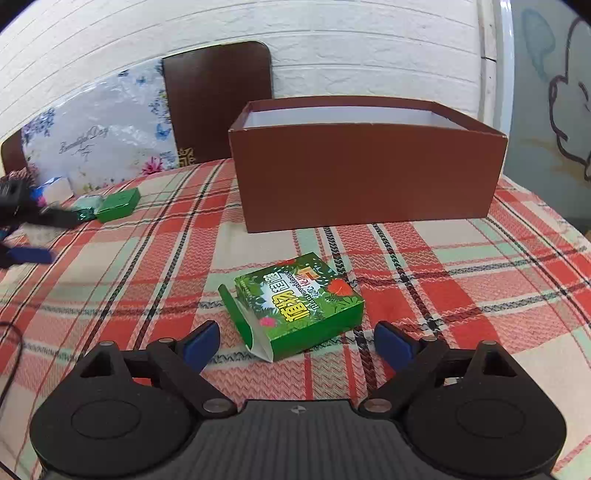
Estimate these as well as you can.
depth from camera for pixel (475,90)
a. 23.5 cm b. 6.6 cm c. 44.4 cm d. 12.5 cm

c. 44.4 cm

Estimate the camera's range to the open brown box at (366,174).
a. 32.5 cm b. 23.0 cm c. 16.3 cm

b. 23.0 cm

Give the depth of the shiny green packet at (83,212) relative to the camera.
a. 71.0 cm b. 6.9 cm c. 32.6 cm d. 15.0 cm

c. 32.6 cm

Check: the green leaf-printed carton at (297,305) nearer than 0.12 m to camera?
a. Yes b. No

b. No

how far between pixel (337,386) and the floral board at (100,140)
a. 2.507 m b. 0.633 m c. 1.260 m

b. 0.633 m

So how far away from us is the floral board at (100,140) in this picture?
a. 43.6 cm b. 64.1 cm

a. 43.6 cm

